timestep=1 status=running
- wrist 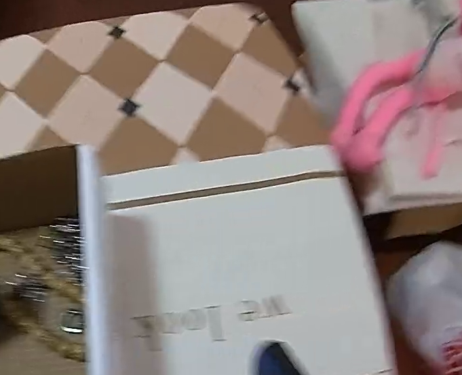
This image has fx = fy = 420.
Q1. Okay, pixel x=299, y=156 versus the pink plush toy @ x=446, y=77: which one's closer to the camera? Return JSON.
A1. {"result": "pixel x=299, y=156"}

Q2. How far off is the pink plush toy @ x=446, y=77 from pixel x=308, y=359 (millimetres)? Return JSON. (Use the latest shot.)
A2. {"result_mm": 590}

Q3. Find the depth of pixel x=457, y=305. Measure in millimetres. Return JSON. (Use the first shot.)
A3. {"result_mm": 558}

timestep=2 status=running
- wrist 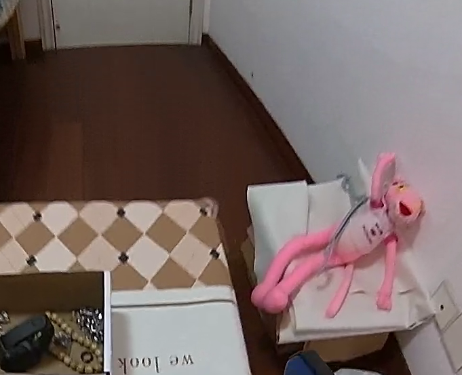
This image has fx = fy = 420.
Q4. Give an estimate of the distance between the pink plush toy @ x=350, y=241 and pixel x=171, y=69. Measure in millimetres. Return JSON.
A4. {"result_mm": 1496}

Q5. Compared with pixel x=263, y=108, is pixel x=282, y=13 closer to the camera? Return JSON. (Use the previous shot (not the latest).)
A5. {"result": false}

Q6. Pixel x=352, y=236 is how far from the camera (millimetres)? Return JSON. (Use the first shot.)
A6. {"result_mm": 249}

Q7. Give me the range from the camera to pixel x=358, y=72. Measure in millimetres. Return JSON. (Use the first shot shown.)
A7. {"result_mm": 666}

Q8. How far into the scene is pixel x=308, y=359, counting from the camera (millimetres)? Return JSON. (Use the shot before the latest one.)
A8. {"result_mm": 210}

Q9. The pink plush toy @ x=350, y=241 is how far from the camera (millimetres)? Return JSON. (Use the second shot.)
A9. {"result_mm": 904}

